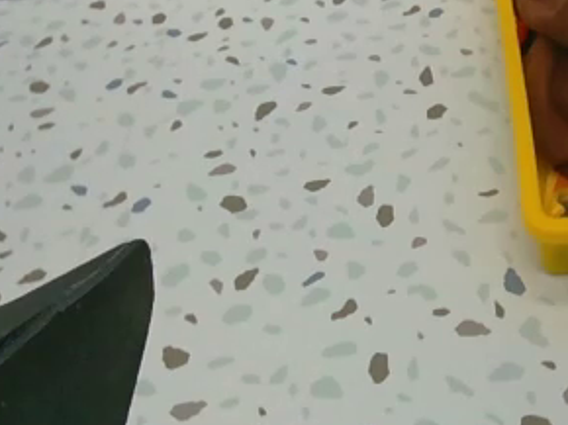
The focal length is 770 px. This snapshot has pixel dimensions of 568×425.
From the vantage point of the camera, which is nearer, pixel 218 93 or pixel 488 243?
pixel 488 243

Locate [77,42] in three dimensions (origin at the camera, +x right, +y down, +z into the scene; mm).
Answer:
(-195, -163, 754)

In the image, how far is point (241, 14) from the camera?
29.10 inches

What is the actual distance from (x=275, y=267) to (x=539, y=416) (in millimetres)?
198

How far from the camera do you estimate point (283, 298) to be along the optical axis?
20.15 inches

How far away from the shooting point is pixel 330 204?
55.7 centimetres

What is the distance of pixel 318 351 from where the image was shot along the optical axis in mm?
480

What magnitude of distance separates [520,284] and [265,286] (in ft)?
0.55

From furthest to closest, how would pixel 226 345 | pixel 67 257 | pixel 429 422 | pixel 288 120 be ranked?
pixel 288 120 → pixel 67 257 → pixel 226 345 → pixel 429 422

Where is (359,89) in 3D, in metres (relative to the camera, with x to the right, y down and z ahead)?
(0.064, -0.103, 0.637)

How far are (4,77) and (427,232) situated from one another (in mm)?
434

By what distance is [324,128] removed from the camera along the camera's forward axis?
0.61 meters

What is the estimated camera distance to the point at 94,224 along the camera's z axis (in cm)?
58.7

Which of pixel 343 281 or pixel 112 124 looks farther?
pixel 112 124

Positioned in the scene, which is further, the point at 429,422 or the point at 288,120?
the point at 288,120

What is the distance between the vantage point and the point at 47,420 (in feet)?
0.35

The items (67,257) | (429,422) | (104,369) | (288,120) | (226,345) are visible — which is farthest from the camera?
(288,120)

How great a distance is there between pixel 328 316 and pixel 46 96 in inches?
14.12

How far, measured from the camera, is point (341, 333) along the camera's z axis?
484mm

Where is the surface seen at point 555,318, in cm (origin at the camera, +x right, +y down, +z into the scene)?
(16.7, 6.5, 46.1)

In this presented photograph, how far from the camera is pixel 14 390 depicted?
0.10 m

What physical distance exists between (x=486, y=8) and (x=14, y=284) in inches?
17.83

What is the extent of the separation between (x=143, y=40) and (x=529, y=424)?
500 millimetres
